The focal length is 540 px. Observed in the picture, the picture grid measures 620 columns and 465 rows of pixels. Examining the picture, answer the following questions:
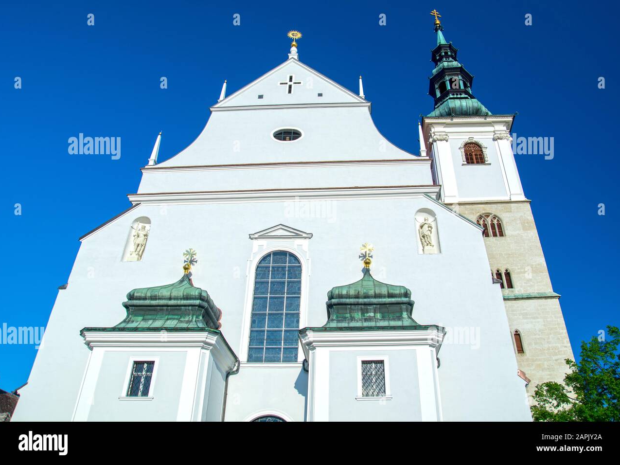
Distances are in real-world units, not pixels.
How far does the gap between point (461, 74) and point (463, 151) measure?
7.37m

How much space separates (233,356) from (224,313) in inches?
54.9

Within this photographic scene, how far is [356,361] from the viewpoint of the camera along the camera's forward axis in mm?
10171

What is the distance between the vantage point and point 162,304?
37.0ft

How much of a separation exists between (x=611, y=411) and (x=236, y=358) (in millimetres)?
8113

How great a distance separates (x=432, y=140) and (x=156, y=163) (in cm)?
1201

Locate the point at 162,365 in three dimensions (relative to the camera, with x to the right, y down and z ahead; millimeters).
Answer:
(-2812, 2530, 10267)

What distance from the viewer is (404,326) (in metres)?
10.3

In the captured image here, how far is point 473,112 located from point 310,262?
48.0 feet

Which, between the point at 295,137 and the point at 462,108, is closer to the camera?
the point at 295,137

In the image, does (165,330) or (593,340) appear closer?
(165,330)

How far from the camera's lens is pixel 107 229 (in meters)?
14.4

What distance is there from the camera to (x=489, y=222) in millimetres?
19576

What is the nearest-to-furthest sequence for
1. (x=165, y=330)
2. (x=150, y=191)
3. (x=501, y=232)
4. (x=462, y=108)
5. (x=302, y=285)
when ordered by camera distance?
(x=165, y=330), (x=302, y=285), (x=150, y=191), (x=501, y=232), (x=462, y=108)

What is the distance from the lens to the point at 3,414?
49.6 ft

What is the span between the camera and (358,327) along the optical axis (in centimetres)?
1040

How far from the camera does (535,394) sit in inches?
505

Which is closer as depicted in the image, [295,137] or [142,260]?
[142,260]

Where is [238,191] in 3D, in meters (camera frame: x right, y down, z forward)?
(-1.99, -1.12, 14.90)

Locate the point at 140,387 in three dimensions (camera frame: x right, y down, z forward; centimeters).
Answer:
(-319, 292, 1013)

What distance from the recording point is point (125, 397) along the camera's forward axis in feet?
32.4

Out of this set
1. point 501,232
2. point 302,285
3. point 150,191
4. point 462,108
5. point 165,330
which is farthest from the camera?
point 462,108

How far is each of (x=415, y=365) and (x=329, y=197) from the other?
5926 mm
